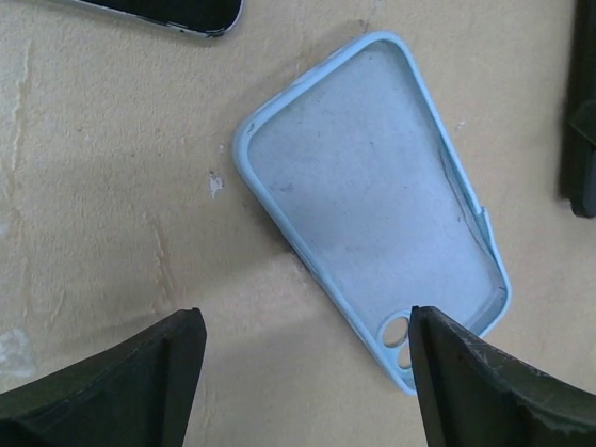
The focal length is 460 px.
Q: Depth-wise, the point at x=342, y=297 or the point at x=522, y=438: which comes first? Answer in a sentence.
A: The point at x=522, y=438 is closest.
Q: Depth-wise, the point at x=473, y=216 or the point at x=258, y=173: which comes first? Answer in a sentence.
A: The point at x=258, y=173 is closest.
Q: Depth-wise, the point at x=534, y=437 or the point at x=184, y=154: which comes first? Answer in a sentence.
A: The point at x=534, y=437 is closest.
Q: Find the distance between the point at x=196, y=243 and the camera. (in cm) Tell me briefly.
A: Close to 16.4 cm.
